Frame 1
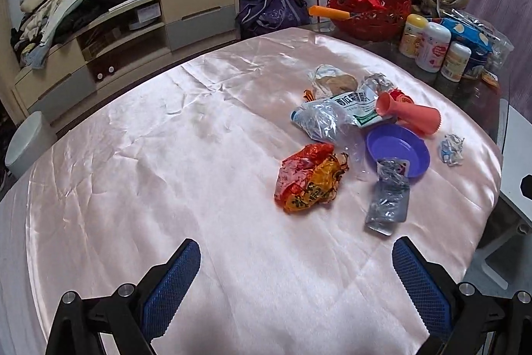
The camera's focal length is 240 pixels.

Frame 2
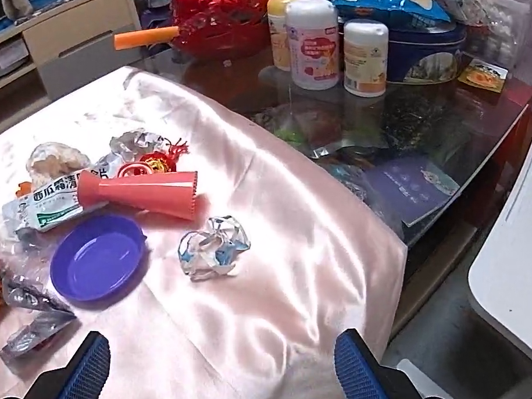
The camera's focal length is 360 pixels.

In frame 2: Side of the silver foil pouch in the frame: left.
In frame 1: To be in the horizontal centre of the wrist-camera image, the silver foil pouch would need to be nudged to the left.
